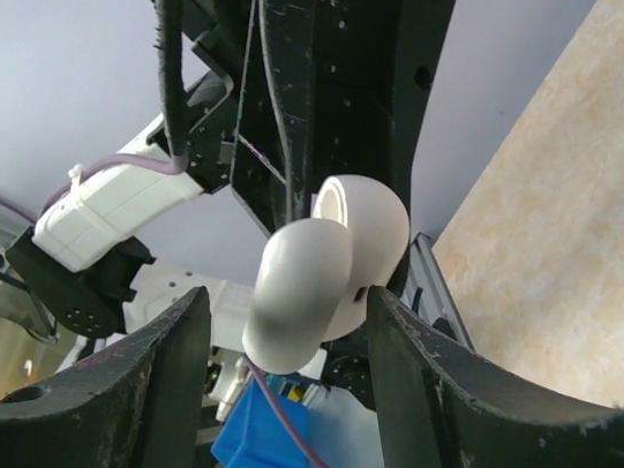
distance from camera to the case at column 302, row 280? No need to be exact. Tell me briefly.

5 inches, roughly.

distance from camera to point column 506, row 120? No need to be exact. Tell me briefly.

28 inches, roughly.

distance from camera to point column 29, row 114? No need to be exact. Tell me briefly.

28 inches, roughly.

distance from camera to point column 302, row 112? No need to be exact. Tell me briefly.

7 inches, roughly.

